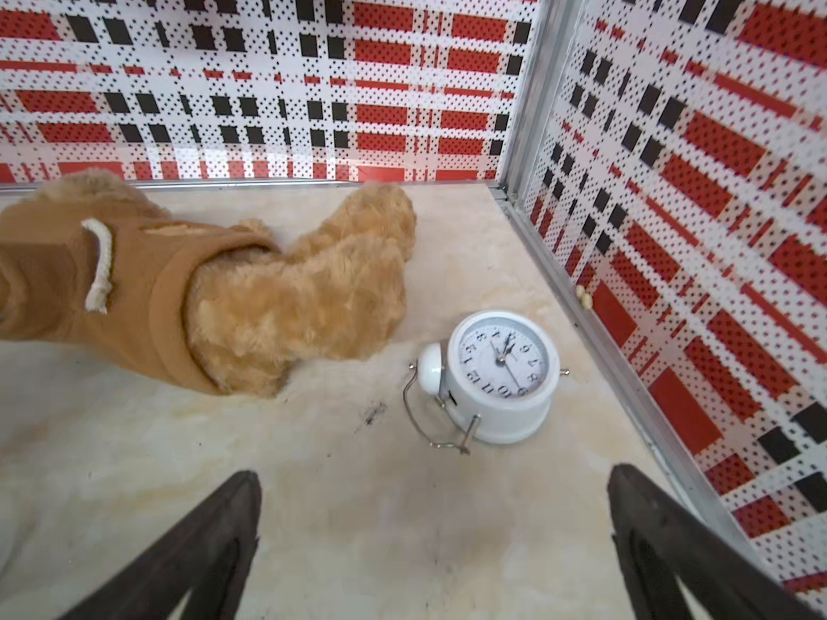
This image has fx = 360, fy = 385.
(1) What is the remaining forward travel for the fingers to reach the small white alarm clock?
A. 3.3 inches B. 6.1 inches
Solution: B
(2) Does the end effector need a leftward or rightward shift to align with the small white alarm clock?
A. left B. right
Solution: B
